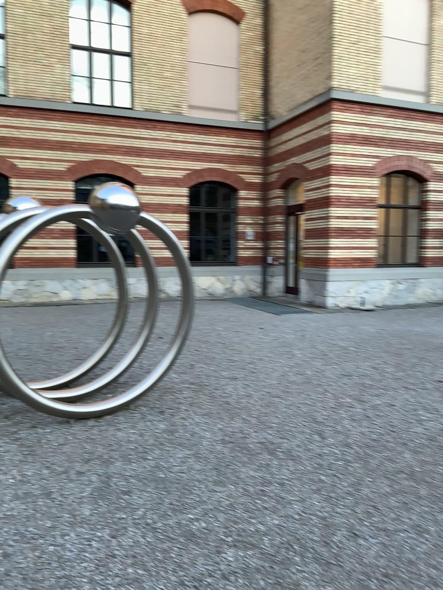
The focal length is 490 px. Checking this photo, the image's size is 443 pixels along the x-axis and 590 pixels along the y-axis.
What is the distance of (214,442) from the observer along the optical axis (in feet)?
13.1

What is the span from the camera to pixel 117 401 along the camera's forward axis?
4.79 meters

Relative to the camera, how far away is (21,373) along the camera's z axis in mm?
4957

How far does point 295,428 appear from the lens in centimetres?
428

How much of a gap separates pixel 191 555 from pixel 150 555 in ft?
0.71

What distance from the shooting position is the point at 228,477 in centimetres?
341

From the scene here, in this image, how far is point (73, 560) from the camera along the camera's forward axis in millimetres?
2518

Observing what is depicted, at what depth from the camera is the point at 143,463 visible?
11.8 ft

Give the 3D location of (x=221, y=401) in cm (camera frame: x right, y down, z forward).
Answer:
(1, 113, 493)

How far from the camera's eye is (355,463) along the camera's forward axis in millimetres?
3643

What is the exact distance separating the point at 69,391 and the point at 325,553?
3.05 metres

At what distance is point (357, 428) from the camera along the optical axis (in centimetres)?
428

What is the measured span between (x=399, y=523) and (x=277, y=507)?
0.72m

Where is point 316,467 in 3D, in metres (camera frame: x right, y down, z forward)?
(0.69, 1.30, 3.56)

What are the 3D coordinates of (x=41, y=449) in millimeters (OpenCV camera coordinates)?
(-1392, 1253, 3818)
